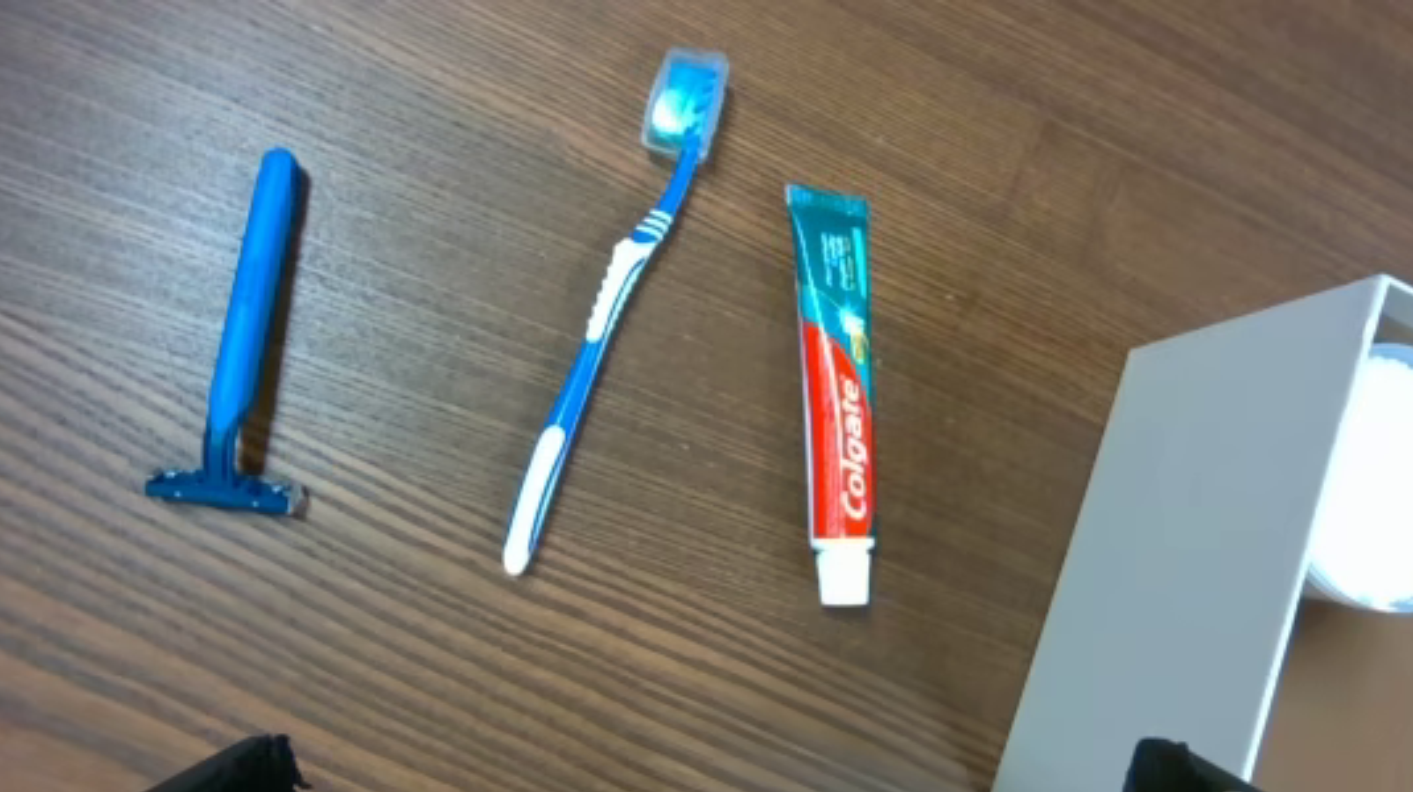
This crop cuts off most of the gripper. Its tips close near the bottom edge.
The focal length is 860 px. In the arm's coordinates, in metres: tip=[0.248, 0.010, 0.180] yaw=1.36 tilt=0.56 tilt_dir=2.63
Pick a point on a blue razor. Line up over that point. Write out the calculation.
Blue razor: pixel (217, 487)
Where the gripper would land: (602, 620)
Offset right in the image ≈ -0.116 m
Offset up in the image ≈ 0.041 m
Image right, in the arm's axes = (cos(yaw), sin(yaw)) = (cos(1.36), sin(1.36)) = (0.209, 0.978)
Image up, in the arm's axes = (-sin(yaw), cos(yaw)) = (-0.978, 0.209)
Move = offset right * image right + offset up * image up = -0.116 * (0.209, 0.978) + 0.041 * (-0.978, 0.209) = (-0.064, -0.105) m
Target = tip + move = (0.248, 0.010) + (-0.064, -0.105) = (0.184, -0.095) m
Distance to move = sqrt((-0.064)^2 + (-0.105)^2) = 0.123 m
Lined up to begin with (within 0.02 m)? 0.123 >= 0.02, so no
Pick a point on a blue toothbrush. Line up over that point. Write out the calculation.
Blue toothbrush: pixel (680, 120)
Where the gripper would land: (602, 620)
Offset right in the image ≈ 0.021 m
Offset up in the image ≈ 0.167 m
Image right, in the arm's axes = (cos(yaw), sin(yaw)) = (cos(1.36), sin(1.36)) = (0.209, 0.978)
Image up, in the arm's axes = (-sin(yaw), cos(yaw)) = (-0.978, 0.209)
Move = offset right * image right + offset up * image up = 0.021 * (0.209, 0.978) + 0.167 * (-0.978, 0.209) = (-0.159, 0.055) m
Target = tip + move = (0.248, 0.010) + (-0.159, 0.055) = (0.089, 0.065) m
Distance to move = sqrt((-0.159)^2 + 0.055^2) = 0.168 m
Lined up to begin with (within 0.02 m)? 0.168 >= 0.02, so no
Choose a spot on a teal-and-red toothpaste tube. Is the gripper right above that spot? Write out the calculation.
Teal-and-red toothpaste tube: pixel (827, 215)
Where the gripper would land: (602, 620)
Offset right in the image ≈ 0.073 m
Offset up in the image ≈ 0.139 m
Image right, in the arm's axes = (cos(yaw), sin(yaw)) = (cos(1.36), sin(1.36)) = (0.209, 0.978)
Image up, in the arm's axes = (-sin(yaw), cos(yaw)) = (-0.978, 0.209)
Move = offset right * image right + offset up * image up = 0.073 * (0.209, 0.978) + 0.139 * (-0.978, 0.209) = (-0.121, 0.100) m
Target = tip + move = (0.248, 0.010) + (-0.121, 0.100) = (0.127, 0.110) m
Distance to move = sqrt((-0.121)^2 + 0.100^2) = 0.157 m
Lined up (within 0.02 m)? 0.157 >= 0.02, so no
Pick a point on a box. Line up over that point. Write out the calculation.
Box: pixel (1379, 714)
Where the gripper would land: (602, 620)
Offset right in the image ≈ 0.310 m
Offset up in the image ≈ -0.040 m
Image right, in the arm's axes = (cos(yaw), sin(yaw)) = (cos(1.36), sin(1.36)) = (0.209, 0.978)
Image up, in the arm's axes = (-sin(yaw), cos(yaw)) = (-0.978, 0.209)
Move = offset right * image right + offset up * image up = 0.310 * (0.209, 0.978) + (-0.040) * (-0.978, 0.209) = (0.104, 0.295) m
Target = tip + move = (0.248, 0.010) + (0.104, 0.295) = (0.352, 0.305) m
Distance to move = sqrt(0.104^2 + 0.295^2) = 0.313 m
Lined up to begin with (within 0.02 m)? 0.313 >= 0.02, so no
